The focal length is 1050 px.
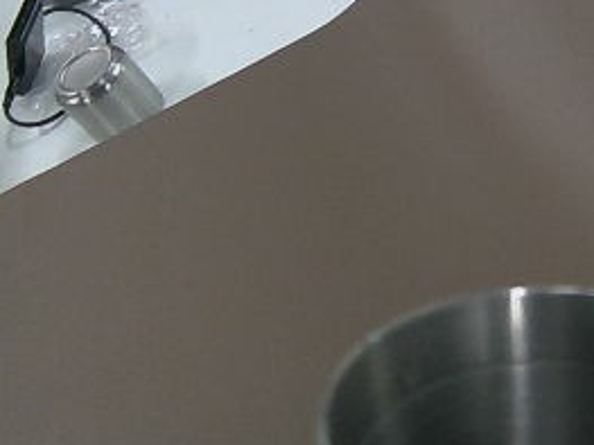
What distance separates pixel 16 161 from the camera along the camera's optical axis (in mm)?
801

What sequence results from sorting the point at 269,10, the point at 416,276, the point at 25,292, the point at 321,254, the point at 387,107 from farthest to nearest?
the point at 269,10
the point at 25,292
the point at 387,107
the point at 321,254
the point at 416,276

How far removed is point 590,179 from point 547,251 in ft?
0.122

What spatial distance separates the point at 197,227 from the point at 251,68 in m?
0.100

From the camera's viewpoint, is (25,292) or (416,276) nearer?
(416,276)

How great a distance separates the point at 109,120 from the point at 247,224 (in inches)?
10.51

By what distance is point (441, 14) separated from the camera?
517 millimetres

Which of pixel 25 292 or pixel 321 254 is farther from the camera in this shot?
pixel 25 292

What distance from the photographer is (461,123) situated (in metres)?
0.473

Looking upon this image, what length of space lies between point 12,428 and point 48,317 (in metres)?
0.055

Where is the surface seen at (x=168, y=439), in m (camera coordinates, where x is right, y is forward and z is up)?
(-0.051, 0.453, -0.088)

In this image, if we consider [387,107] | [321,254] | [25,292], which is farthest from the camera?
[25,292]

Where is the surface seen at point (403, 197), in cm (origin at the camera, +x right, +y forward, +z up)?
(4.7, 46.6, 1.1)

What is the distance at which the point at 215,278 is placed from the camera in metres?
0.492

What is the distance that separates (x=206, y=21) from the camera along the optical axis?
2.620ft

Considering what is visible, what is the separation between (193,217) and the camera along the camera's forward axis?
1.716 ft

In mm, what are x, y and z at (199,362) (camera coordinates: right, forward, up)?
(-40, 468, -59)

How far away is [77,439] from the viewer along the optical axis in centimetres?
47.7

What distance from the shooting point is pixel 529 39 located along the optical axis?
48.3 centimetres

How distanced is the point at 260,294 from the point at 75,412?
0.312 ft

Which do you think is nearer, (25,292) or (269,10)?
(25,292)

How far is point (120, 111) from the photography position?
73.7 centimetres

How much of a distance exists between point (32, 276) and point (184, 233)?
8.6 centimetres
